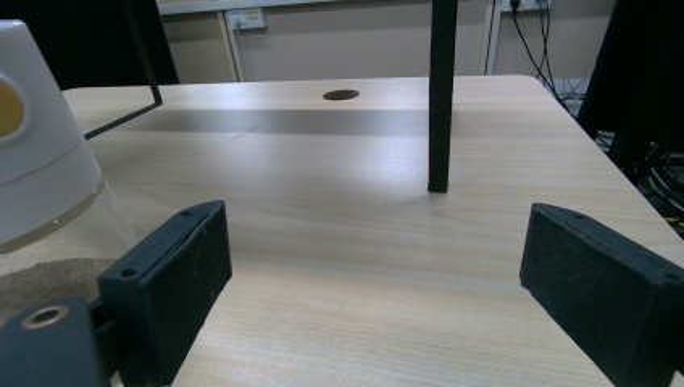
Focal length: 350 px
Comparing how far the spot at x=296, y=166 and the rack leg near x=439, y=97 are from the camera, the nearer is the rack leg near x=439, y=97.
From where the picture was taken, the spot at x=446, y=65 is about 0.167 m away.
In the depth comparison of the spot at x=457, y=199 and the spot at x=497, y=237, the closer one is the spot at x=497, y=237.
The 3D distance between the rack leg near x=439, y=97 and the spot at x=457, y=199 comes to 0.075 m.
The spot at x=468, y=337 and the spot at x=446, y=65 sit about 0.122 m from each other.
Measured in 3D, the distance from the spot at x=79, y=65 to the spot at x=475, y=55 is 1.451 m.
